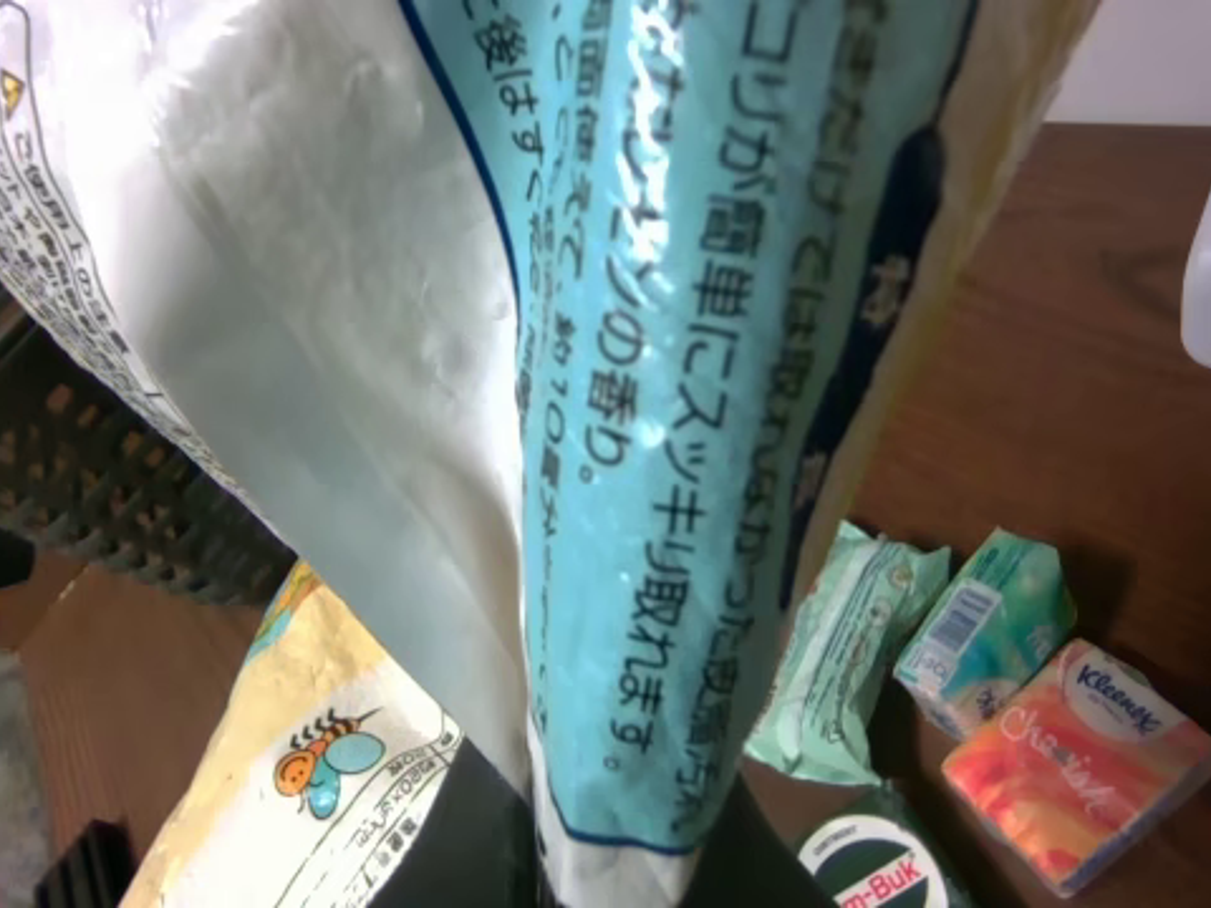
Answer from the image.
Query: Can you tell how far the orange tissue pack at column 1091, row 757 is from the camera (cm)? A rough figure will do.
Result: The depth is 28 centimetres.
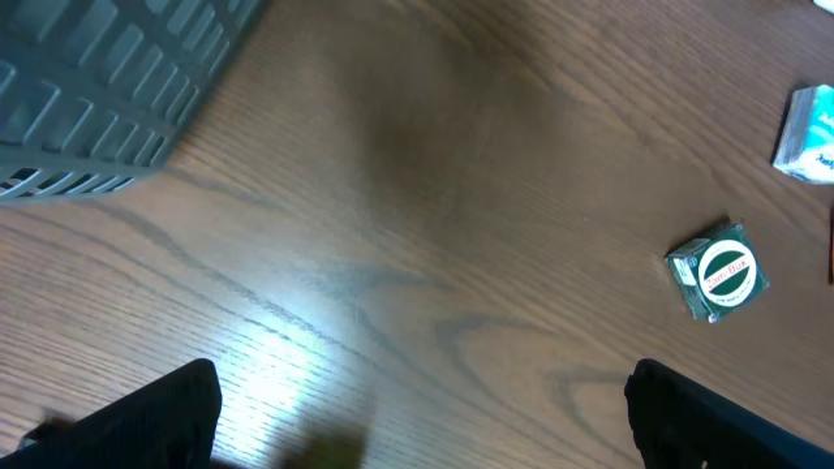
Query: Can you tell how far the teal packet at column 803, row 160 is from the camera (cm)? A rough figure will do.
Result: The depth is 36 centimetres.
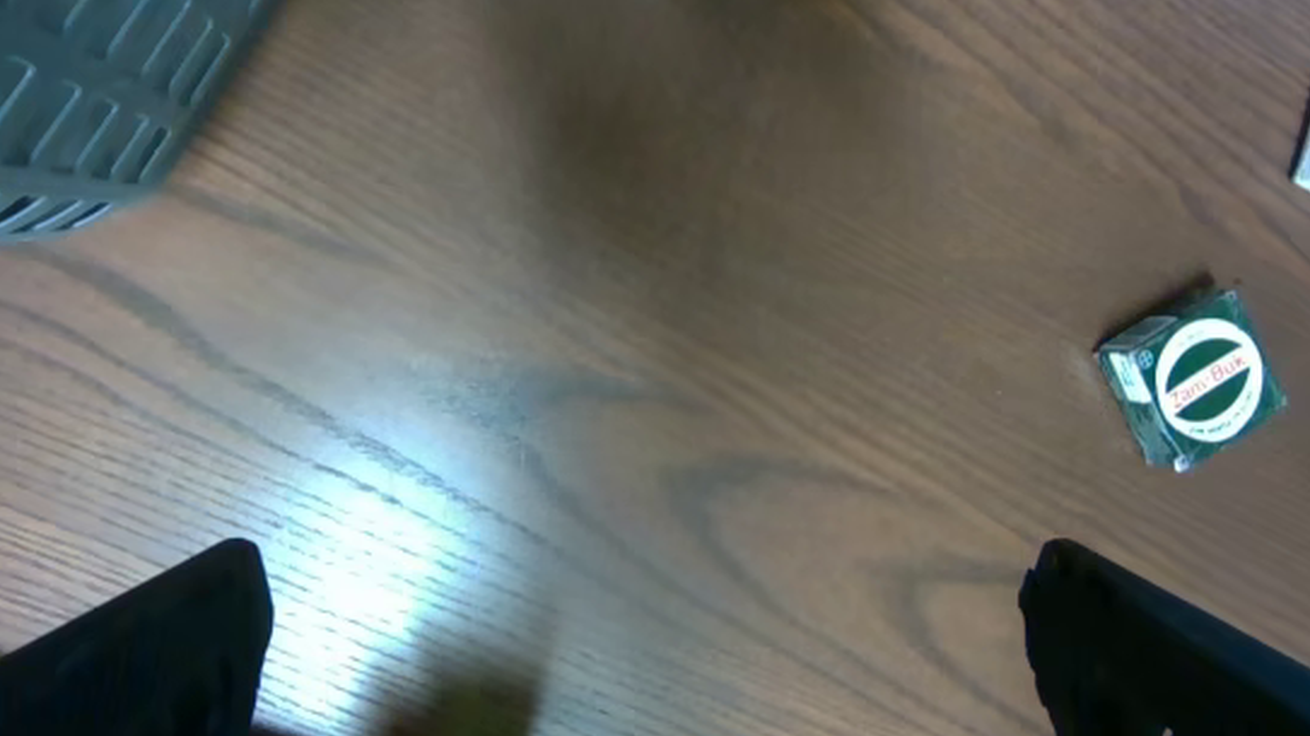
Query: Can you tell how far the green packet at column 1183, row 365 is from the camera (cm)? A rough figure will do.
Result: The depth is 35 centimetres.
